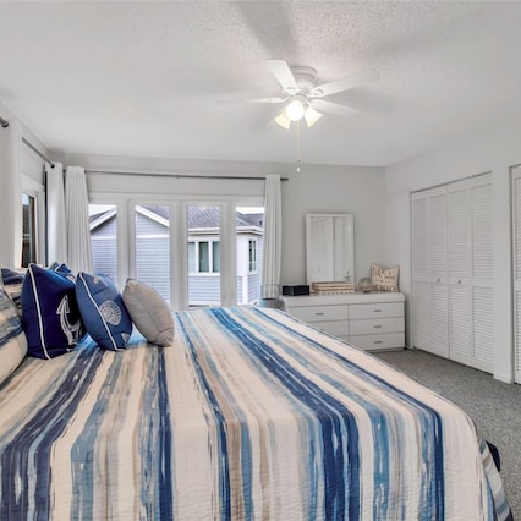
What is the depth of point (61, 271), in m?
2.344
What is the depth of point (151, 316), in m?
1.858
